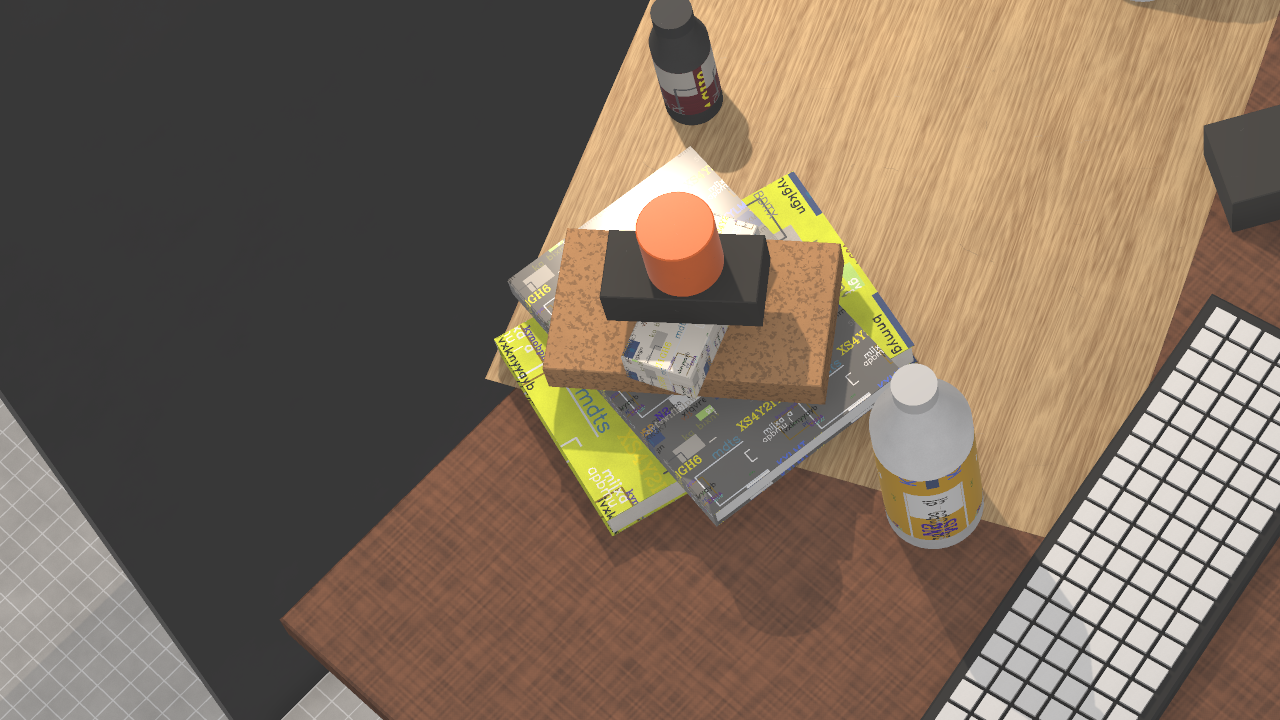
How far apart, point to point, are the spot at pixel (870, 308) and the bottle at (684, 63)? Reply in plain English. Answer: The estimated distance from the bottle at (684, 63) to the spot at pixel (870, 308) is 0.2 metres.
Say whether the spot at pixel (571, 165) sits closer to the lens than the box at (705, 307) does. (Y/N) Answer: N
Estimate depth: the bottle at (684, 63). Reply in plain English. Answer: Measured from the camera, the bottle at (684, 63) is 2.4 metres away.
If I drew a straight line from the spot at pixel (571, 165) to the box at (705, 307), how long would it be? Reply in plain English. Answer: Taking depth into account, the spot at pixel (571, 165) and the box at (705, 307) are 0.7 metres apart.
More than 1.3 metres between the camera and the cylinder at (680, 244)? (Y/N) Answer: Y
